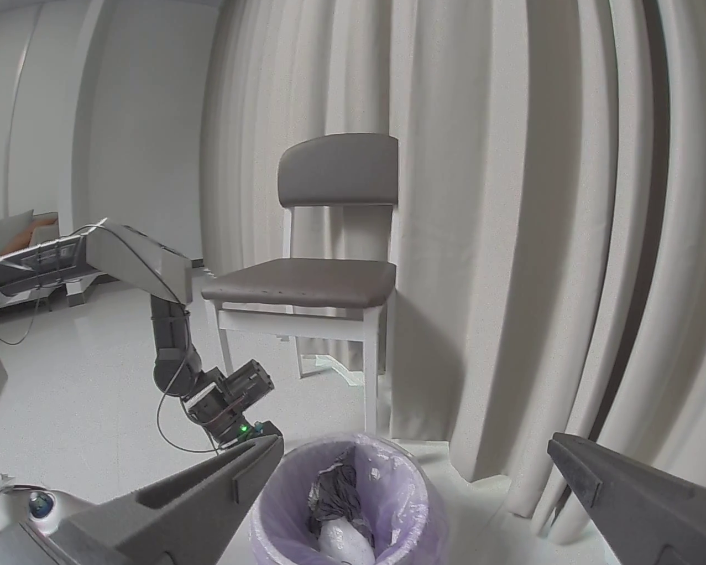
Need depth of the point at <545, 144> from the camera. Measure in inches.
13.2 inches
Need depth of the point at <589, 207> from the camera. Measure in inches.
10.7 inches
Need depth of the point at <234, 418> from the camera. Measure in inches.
15.3 inches
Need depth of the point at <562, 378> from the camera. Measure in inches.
12.8 inches
